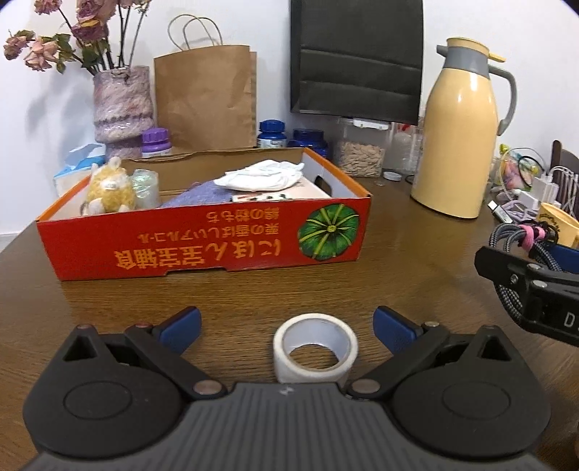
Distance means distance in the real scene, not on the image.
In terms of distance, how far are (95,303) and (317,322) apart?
192 millimetres

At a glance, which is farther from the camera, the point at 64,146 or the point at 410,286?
the point at 64,146

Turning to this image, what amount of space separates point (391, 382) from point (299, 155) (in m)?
0.399

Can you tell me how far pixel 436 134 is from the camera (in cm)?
36.1

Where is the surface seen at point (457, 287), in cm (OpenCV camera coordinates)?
(17.3, 4.7, 23.4)

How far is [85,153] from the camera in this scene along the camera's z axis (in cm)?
43.1

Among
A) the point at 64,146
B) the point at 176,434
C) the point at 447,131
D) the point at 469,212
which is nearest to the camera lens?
the point at 176,434

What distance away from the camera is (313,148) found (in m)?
0.525

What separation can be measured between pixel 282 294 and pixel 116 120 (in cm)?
44.6

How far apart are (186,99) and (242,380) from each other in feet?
1.625

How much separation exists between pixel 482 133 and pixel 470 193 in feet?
0.335

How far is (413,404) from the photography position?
4.9cm

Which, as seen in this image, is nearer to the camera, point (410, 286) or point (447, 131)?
point (410, 286)

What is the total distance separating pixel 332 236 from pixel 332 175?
104 mm

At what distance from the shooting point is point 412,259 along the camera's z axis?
0.278m

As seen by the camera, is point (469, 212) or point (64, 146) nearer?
point (469, 212)

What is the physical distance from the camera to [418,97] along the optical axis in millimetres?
441

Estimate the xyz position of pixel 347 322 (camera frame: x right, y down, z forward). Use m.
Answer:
(0.046, 0.062, 0.198)

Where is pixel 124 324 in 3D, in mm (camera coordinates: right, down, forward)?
(-128, 65, 176)

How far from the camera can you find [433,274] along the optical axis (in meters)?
0.255

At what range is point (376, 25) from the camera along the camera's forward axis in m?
0.371

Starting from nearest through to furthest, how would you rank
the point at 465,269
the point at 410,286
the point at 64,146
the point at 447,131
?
the point at 410,286 < the point at 465,269 < the point at 447,131 < the point at 64,146

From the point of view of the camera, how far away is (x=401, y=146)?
0.614 m
